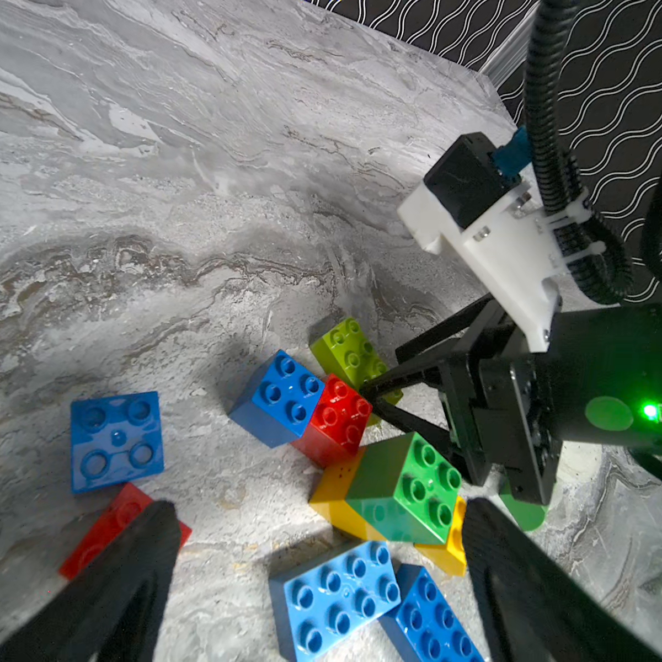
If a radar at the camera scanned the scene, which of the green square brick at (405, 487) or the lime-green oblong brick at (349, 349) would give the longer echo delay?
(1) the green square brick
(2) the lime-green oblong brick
(2) the lime-green oblong brick
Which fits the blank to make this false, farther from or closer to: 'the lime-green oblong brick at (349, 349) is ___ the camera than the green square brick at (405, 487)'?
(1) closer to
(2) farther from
(1) closer to
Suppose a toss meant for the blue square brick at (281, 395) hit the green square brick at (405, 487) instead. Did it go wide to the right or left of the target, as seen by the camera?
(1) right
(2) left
(1) right
